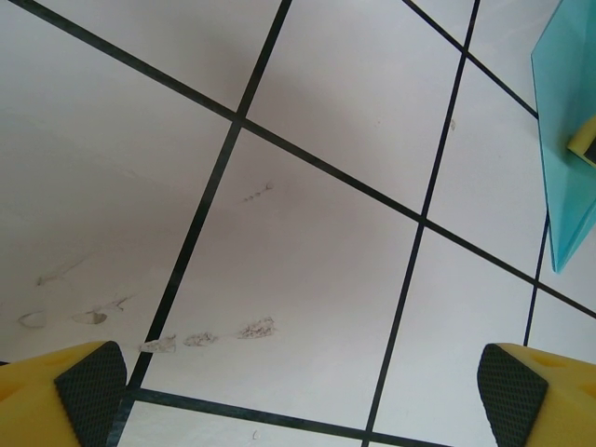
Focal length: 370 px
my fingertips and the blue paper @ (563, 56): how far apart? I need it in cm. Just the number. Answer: 27.8
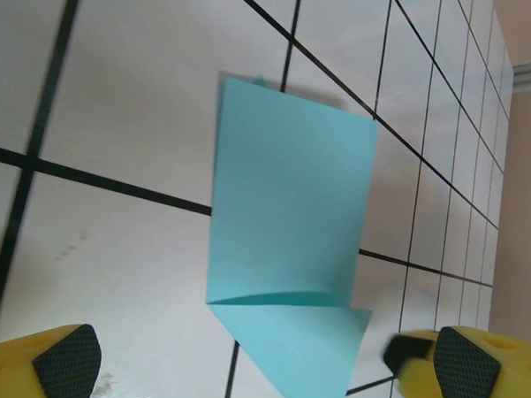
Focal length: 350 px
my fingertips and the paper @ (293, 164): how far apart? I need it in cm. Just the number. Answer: 11.3
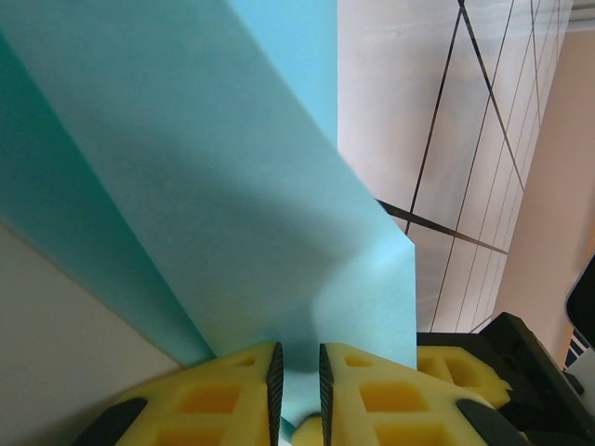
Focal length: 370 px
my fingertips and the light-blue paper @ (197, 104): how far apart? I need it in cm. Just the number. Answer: 6.5
